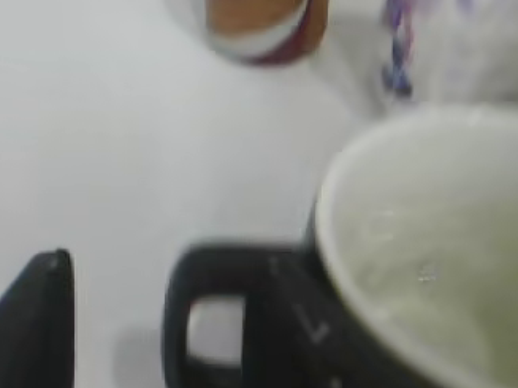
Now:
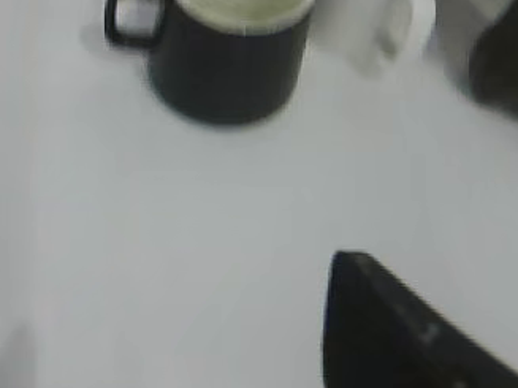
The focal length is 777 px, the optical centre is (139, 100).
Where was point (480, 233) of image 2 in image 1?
out of view
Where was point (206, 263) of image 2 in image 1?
out of view
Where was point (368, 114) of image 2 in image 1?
out of view
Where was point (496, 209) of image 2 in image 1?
out of view
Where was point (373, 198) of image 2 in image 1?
out of view
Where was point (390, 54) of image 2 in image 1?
out of view
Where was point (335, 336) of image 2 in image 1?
on the gripper
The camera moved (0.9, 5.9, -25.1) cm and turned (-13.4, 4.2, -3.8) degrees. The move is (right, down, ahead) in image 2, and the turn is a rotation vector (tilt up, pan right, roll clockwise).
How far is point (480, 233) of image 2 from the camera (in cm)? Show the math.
In image 1: out of view, so can't triangulate
Estimated depth ~ 41.8 cm
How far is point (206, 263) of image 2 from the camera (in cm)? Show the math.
In image 1: out of view, so can't triangulate
Estimated depth ~ 39.7 cm
